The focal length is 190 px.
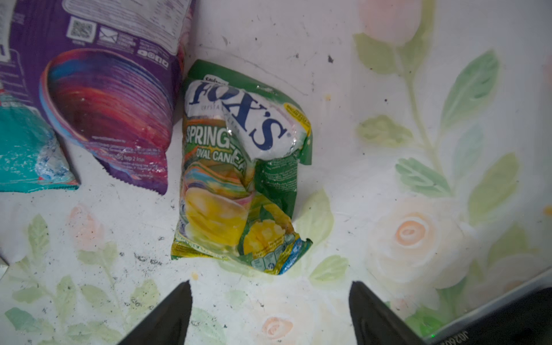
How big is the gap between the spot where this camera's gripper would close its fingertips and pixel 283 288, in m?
0.102

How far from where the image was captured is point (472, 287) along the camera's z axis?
17.5cm

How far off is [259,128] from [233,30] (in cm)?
9.8

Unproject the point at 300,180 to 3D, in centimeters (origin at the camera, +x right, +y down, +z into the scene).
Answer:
(2.6, -0.2, 16.8)

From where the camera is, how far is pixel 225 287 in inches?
7.62

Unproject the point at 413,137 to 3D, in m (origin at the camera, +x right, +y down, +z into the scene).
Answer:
(0.112, -0.033, 0.152)

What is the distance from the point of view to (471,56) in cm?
13.9

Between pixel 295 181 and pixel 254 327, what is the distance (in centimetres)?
14.6

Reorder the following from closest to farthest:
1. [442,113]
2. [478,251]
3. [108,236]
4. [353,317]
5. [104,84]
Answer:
[353,317] → [104,84] → [442,113] → [478,251] → [108,236]

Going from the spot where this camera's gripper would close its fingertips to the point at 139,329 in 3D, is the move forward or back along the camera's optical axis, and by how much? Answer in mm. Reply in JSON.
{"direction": "back", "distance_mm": 28}

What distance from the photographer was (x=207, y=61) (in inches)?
6.36

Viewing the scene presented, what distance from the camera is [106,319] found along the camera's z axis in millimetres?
221

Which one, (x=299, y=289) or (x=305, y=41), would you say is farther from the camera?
(x=299, y=289)

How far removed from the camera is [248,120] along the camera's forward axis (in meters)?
0.113

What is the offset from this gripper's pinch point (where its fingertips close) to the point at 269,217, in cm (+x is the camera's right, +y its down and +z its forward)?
(0.0, -2.8, 4.0)

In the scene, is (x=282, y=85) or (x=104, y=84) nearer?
(x=104, y=84)

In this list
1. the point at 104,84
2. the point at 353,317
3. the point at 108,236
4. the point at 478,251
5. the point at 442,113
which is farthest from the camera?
the point at 108,236

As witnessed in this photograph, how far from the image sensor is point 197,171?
0.116 metres

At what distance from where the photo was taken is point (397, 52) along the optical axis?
144 mm

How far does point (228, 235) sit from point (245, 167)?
0.040 m

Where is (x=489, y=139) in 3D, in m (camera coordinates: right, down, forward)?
(0.165, -0.031, 0.145)

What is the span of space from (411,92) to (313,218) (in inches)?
4.69

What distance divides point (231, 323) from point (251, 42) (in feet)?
0.808

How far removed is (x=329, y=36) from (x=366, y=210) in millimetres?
133

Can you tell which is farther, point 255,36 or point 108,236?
point 108,236

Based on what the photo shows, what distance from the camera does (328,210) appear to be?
16.9 cm

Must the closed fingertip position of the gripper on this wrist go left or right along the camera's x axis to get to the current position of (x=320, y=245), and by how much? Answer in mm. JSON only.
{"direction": "right", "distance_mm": 46}
